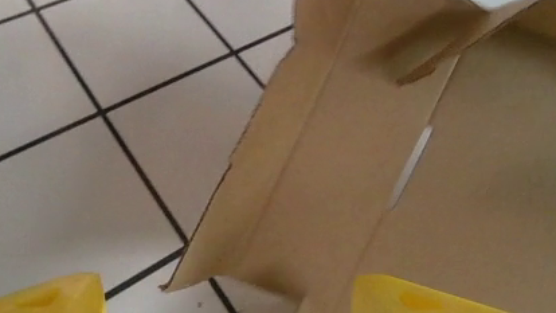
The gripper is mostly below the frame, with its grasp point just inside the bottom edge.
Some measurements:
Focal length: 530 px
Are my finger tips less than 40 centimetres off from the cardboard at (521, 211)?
yes

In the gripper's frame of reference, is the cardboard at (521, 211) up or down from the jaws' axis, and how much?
down 7.4 centimetres

